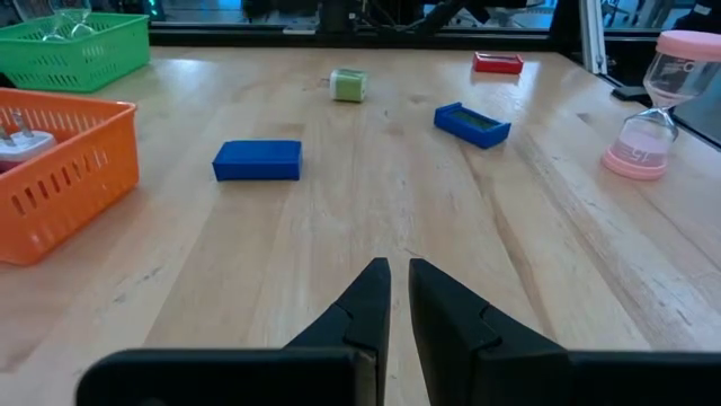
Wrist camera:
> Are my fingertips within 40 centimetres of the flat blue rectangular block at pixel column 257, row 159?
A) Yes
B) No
A
